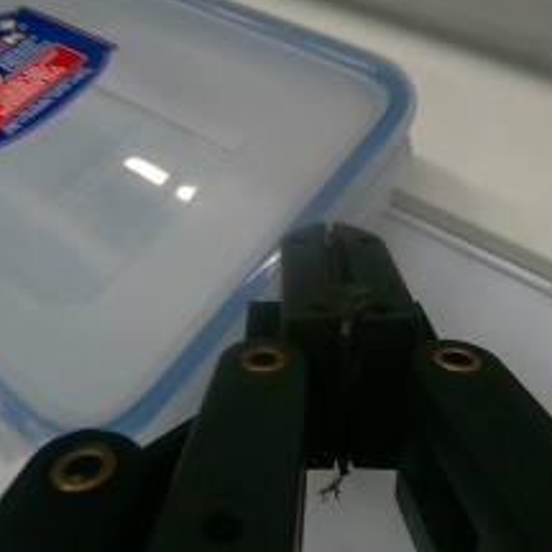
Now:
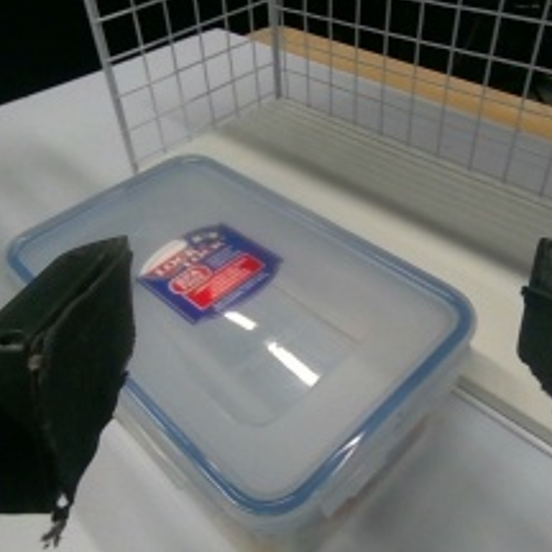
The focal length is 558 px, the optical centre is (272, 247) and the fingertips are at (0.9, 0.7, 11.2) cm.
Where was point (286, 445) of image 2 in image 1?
[124, 328]
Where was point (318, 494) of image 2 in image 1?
[179, 399]
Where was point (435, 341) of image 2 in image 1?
[355, 136]
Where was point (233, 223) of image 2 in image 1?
[40, 4]
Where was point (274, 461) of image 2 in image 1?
[104, 358]
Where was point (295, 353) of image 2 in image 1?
[134, 184]
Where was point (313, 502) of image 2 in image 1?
[170, 412]
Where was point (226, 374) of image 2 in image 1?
[22, 232]
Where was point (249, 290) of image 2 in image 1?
[61, 96]
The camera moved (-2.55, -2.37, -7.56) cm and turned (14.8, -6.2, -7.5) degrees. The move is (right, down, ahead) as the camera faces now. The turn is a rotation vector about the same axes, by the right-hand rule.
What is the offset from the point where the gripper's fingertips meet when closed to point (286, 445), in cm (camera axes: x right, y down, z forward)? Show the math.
In image 1: (124, 328)
Lens distortion: small
With the camera's turn undone = (124, 328) rotated by (-14.8, 6.2, 7.5) degrees = (160, 462)
Parallax in x = 160 - 286 = -126 px
Pixels from centre = 160 - 272 = -112 px
Depth = (focal length * move right - pixels from centre * move ahead) / parallax = (558 * (-2.55) - (-112) * (-7.56)) / (-126) = (-1422.9 - 846.72) / (-126) = -2269.62 / (-126) = 18.0 cm
Right of the camera = (x - centre x) * depth / focal length = (286 - 272) * 18.0 / 558 = 0.5 cm
Down from the camera = (y - centre y) * depth / focal length = (445 - 247) * 18.0 / 558 = 6.4 cm
From the fingertips = (right, down, depth) - fingertips = (0.5, 6.4, 18.0) - (0.9, 0.7, 11.2) = (-0.4, 5.7, 6.8) cm
Would the fingertips close on that exact spot? no
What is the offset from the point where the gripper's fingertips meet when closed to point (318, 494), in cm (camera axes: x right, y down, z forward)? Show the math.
In image 1: (179, 399)
Lens distortion: small
With the camera's turn undone = (179, 399) rotated by (-14.8, 6.2, 7.5) degrees = (203, 554)
Parallax in x = 203 - 318 = -115 px
Pixels from centre = 203 - 272 = -69 px
Depth = (focal length * move right - pixels from centre * move ahead) / parallax = (558 * (-2.55) - (-69) * (-7.56)) / (-115) = (-1422.9 - 521.64) / (-115) = -1944.54 / (-115) = 16.9 cm
Right of the camera = (x - centre x) * depth / focal length = (318 - 272) * 16.9 / 558 = 1.4 cm
Down from the camera = (y - centre y) * depth / focal length = (494 - 247) * 16.9 / 558 = 7.5 cm
From the fingertips = (right, down, depth) - fingertips = (1.4, 7.5, 16.9) - (0.9, 0.7, 11.2) = (0.5, 6.8, 5.7) cm
Would the fingertips close on that exact spot? no
